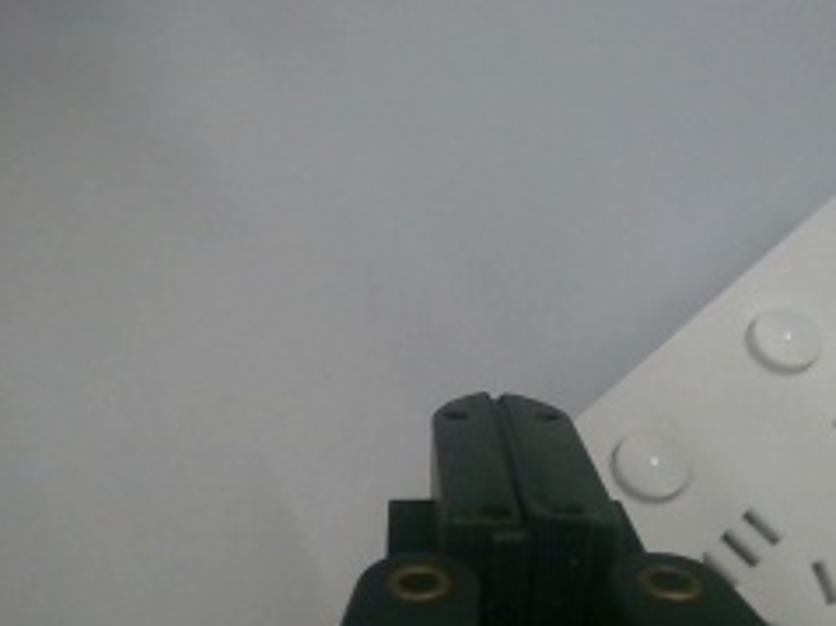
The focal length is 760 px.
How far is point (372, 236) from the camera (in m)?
0.209
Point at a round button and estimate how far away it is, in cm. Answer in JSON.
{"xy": [785, 344], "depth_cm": 15.7}
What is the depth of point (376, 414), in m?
0.185
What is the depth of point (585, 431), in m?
0.150
